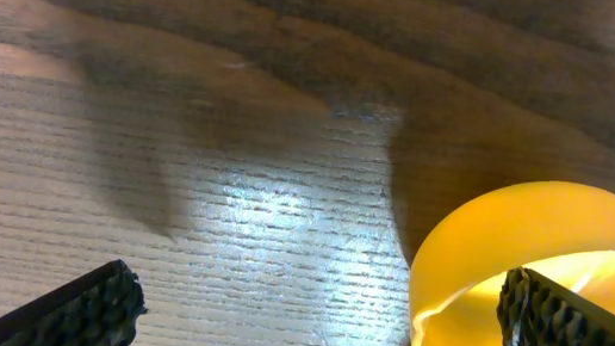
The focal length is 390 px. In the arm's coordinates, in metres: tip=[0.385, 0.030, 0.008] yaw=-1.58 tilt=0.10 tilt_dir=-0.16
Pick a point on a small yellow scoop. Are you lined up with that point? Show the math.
Small yellow scoop: at (565, 229)
Going straight down, the gripper lands at: (319, 247)
Error right in the image ≈ 0.047 m
Error up in the image ≈ 0.026 m
Image right, in the arm's axes = (cos(yaw), sin(yaw)) = (cos(-1.58), sin(-1.58)) = (-0.009, -1.000)
Image up, in the arm's axes = (-sin(yaw), cos(yaw)) = (1.000, -0.009)
Move = error right * image right + error up * image up = 0.047 * (-0.009, -1.000) + 0.026 * (1.000, -0.009) = (0.026, -0.047) m
New position = tip + move = (0.385, 0.030) + (0.026, -0.047) = (0.411, -0.017) m
Length of the move = sqrt(0.026^2 + (-0.047)^2) = 0.054 m
Lined up (within 0.02 m)? 0.054 >= 0.02, so no
